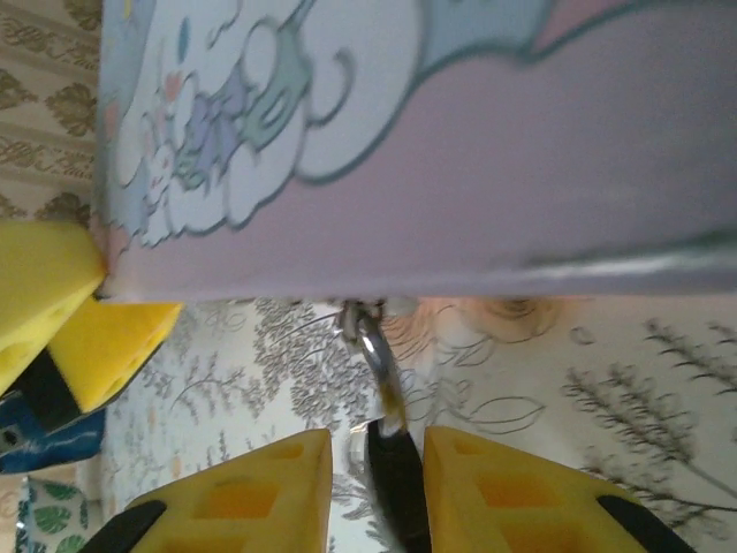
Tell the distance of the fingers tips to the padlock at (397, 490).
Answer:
3.0 cm
